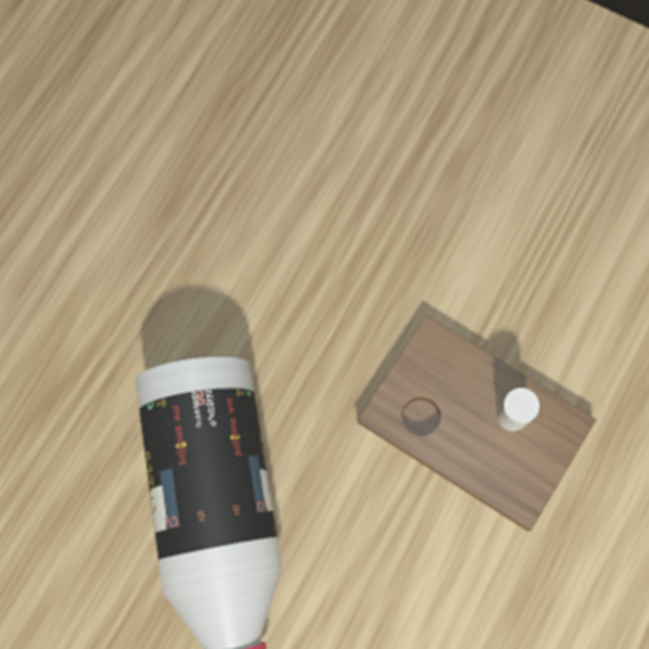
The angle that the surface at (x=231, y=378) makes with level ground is 50°.
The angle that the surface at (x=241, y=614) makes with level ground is 39°.
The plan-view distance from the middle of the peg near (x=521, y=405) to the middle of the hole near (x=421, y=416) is 4.7 cm.
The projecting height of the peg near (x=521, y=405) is 3.1 cm.
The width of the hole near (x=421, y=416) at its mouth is 2.0 cm.
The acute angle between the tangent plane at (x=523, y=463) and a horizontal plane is 0°.
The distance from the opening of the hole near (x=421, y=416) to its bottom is 1.1 cm.
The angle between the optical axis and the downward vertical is 15°.
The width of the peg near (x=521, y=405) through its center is 1.6 cm.
